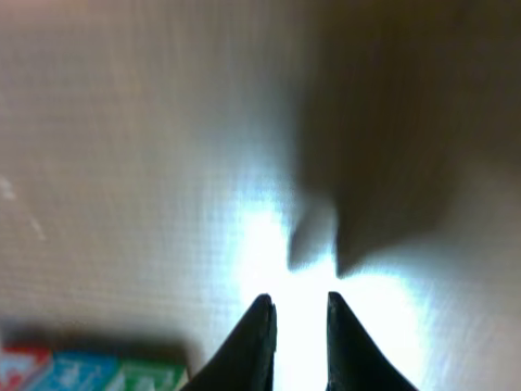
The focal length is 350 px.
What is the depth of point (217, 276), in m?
0.115
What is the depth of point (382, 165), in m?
0.093
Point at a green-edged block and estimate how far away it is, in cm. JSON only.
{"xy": [152, 370], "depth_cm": 13.4}
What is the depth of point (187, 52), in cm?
9.4
